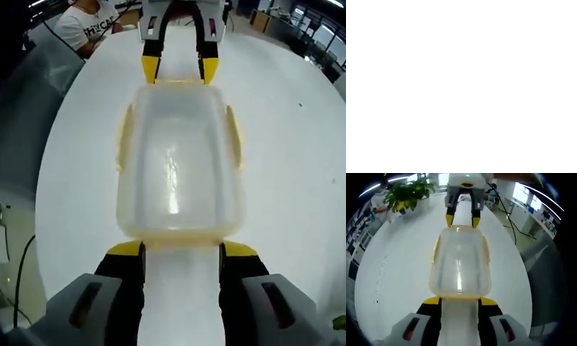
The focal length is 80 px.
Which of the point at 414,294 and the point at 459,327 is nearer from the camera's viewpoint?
the point at 459,327

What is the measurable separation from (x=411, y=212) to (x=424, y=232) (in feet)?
0.94

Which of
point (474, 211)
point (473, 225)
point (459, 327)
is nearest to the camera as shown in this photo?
point (459, 327)

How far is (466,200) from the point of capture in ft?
1.92

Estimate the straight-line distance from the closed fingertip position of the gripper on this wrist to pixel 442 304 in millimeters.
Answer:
76

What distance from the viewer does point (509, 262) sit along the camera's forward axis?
0.753 ft

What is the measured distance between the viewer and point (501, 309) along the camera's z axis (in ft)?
0.51

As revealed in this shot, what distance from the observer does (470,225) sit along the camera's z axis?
32.1cm

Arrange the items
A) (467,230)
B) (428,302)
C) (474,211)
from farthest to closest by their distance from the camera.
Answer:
(467,230), (474,211), (428,302)

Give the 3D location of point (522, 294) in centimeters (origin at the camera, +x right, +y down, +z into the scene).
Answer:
(20.2, 10.5, 17.2)

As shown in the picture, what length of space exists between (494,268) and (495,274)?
1.9cm

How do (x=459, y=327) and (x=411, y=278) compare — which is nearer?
(x=459, y=327)

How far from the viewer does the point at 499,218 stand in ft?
7.01

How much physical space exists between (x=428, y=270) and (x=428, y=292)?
0.203 ft

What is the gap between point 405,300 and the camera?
15.5 centimetres

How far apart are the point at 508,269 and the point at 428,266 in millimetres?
252

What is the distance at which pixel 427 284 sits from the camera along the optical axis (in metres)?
0.18

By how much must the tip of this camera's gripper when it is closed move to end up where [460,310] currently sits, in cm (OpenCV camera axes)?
(0.3, 6.5, 3.1)

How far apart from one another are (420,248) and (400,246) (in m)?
0.12

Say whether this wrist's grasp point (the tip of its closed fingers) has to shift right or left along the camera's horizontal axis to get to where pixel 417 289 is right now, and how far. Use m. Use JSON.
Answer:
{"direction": "left", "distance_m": 0.115}

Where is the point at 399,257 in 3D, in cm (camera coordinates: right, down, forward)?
(-23.8, -1.8, 22.5)

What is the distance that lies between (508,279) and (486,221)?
313 mm

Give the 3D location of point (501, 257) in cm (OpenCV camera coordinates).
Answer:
(14.5, -1.6, 23.8)

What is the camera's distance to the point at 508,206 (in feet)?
7.15

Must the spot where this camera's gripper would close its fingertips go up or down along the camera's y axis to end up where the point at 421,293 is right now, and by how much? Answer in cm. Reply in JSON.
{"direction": "down", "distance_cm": 3.3}

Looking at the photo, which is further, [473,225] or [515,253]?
[515,253]

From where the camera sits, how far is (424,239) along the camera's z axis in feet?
0.88
